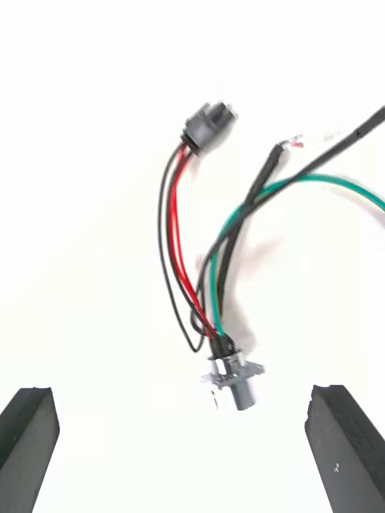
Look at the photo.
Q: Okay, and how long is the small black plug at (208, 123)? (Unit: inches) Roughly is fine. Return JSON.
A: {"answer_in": 1}
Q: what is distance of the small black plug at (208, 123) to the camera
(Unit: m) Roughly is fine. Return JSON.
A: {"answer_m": 0.14}
